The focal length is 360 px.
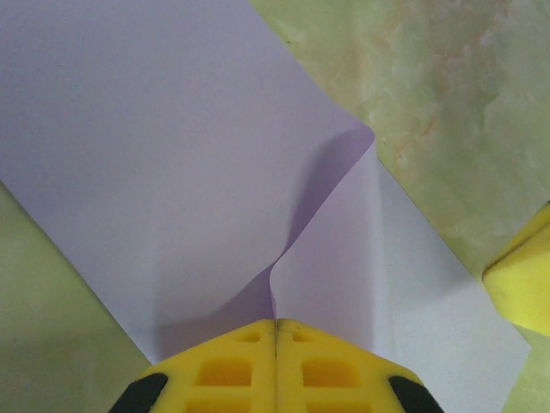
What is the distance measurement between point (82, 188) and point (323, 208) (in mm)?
70

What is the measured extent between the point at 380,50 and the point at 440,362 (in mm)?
121

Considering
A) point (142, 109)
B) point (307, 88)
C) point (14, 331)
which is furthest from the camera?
point (307, 88)

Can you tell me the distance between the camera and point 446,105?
0.153 metres

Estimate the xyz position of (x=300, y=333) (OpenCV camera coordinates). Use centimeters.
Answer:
(0.6, 2.9, 8.2)

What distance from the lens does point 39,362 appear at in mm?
78

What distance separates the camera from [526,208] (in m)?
0.154

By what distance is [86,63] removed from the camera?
0.330 ft

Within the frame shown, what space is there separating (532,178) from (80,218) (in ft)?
0.599

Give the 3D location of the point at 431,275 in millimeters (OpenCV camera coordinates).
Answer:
(55, 24, 125)

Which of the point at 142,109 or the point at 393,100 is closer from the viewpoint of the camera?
the point at 142,109

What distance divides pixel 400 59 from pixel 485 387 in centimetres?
13.0

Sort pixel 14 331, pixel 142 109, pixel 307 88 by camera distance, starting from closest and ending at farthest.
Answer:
pixel 14 331, pixel 142 109, pixel 307 88

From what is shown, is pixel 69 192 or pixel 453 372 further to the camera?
pixel 453 372

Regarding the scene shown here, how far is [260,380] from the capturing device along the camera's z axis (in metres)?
0.063

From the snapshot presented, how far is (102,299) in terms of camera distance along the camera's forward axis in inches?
3.38

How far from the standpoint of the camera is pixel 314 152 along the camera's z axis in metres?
0.121

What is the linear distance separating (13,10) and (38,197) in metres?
0.055

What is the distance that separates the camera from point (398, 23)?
6.18 inches

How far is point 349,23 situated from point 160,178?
0.103 metres

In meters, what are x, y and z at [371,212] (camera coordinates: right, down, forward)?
(0.033, 0.002, 0.123)

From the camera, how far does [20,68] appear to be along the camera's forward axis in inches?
3.69

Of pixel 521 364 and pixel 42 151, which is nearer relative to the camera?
pixel 42 151
